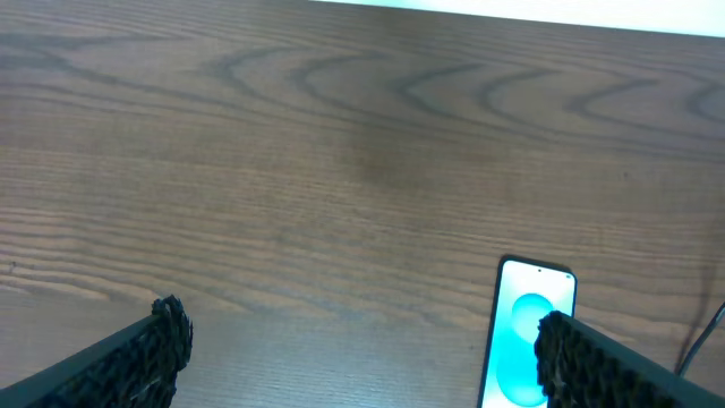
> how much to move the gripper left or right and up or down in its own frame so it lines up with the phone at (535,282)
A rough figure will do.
right: 16 centimeters and down: 15 centimeters
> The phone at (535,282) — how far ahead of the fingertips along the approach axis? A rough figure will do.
approx. 22 centimeters
